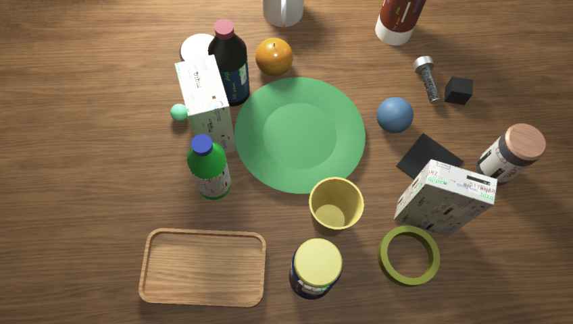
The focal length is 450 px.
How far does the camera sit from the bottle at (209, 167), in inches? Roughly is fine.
26 inches
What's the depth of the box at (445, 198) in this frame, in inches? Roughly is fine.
25 inches
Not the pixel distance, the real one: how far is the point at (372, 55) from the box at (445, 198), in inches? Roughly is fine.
15 inches
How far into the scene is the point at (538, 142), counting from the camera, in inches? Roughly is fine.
28 inches
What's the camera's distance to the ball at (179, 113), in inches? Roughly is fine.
32 inches
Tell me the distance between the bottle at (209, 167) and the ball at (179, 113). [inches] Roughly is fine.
8 inches
